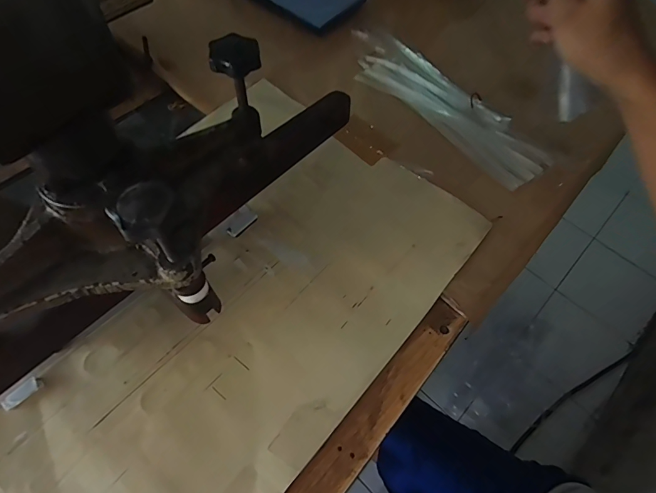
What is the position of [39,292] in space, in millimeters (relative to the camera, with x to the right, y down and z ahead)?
(-175, 28, 244)

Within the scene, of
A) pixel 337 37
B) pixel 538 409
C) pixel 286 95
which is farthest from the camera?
pixel 538 409

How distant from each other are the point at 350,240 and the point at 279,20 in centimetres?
34.7

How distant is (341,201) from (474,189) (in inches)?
5.53

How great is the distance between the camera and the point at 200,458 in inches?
11.26

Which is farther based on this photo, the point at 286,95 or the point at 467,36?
the point at 467,36

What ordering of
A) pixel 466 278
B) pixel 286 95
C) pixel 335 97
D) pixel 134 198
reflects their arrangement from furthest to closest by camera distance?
pixel 286 95 → pixel 335 97 → pixel 466 278 → pixel 134 198

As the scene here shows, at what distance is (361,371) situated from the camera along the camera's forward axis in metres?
0.326

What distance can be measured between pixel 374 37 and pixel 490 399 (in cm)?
101.4

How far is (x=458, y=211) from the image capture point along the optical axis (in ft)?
1.326

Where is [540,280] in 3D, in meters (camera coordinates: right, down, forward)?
(0.715, 0.113, 1.326)

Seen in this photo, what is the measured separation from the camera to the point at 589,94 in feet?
1.137

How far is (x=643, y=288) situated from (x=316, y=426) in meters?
1.519

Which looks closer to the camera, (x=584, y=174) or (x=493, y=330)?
(x=584, y=174)

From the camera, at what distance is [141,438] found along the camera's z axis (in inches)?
11.41

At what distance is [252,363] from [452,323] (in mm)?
179

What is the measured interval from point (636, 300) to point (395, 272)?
1.436 m

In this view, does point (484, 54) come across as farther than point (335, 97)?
Yes

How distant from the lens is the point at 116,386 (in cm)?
30.9

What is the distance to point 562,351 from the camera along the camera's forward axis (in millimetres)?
1204

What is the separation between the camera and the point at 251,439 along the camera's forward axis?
0.295 metres

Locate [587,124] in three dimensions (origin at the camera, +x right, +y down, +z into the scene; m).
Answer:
(0.270, -0.127, 0.411)

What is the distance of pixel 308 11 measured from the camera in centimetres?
52.7
